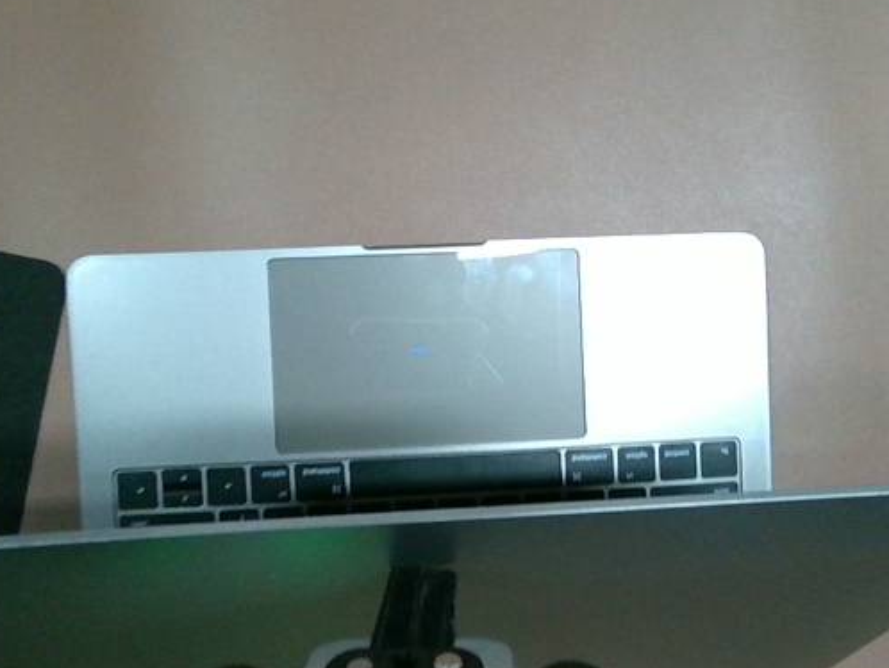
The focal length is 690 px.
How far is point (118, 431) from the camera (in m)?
0.294
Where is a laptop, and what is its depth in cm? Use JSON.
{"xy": [284, 383], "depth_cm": 29.8}
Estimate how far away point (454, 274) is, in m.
0.304
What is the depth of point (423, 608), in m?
0.141
